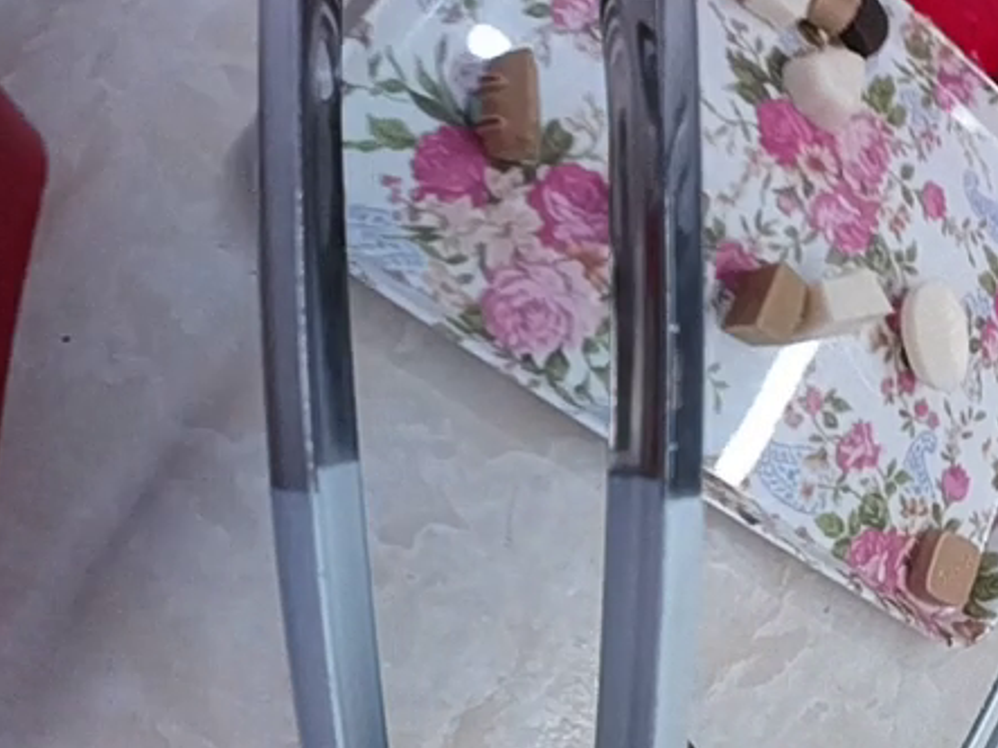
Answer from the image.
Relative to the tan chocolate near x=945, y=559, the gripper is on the left.
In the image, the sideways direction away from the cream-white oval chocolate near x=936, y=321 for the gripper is left.
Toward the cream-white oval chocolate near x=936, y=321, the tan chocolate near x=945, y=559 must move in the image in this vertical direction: up.
